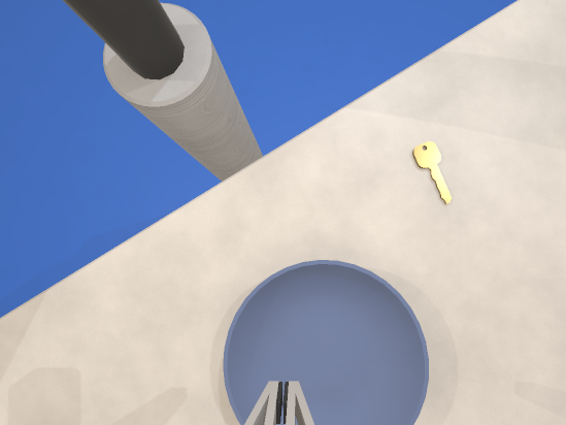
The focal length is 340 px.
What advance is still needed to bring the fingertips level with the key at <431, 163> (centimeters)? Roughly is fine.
15 cm
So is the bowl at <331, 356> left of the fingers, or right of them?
right
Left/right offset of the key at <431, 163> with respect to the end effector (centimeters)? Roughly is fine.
11 cm right
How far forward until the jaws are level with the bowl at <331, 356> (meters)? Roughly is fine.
0.13 m
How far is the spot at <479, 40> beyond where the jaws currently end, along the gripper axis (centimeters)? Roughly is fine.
16 cm
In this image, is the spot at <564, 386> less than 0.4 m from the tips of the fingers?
yes
